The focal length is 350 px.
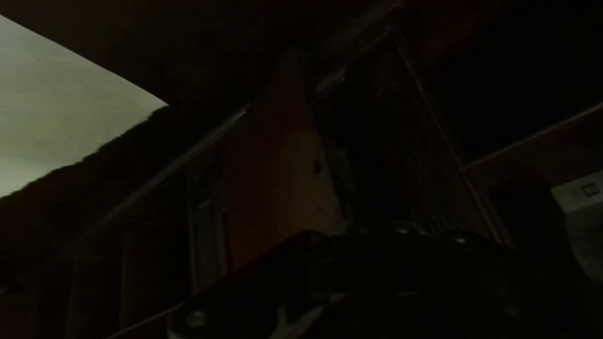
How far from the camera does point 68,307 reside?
17.16 inches

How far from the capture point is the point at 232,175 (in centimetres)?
31.7

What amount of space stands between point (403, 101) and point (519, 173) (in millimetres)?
87

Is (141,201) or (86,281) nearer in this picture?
(141,201)

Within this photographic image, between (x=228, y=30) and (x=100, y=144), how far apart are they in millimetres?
165

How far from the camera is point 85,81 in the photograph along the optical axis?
10.10 inches

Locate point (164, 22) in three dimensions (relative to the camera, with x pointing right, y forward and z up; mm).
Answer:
(-94, 233, 100)

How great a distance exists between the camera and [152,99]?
11.12 inches

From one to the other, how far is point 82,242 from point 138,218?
102mm

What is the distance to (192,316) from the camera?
0.295 ft

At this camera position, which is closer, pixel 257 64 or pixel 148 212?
pixel 257 64

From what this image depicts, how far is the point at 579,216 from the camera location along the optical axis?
0.246m

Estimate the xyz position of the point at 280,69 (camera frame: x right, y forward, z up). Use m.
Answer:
(-0.019, 0.271, 0.080)

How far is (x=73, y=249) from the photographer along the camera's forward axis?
457 mm

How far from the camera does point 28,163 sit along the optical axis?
314mm

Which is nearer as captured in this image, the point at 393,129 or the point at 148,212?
the point at 393,129

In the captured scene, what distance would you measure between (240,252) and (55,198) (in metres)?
0.230

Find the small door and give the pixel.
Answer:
(278, 184)
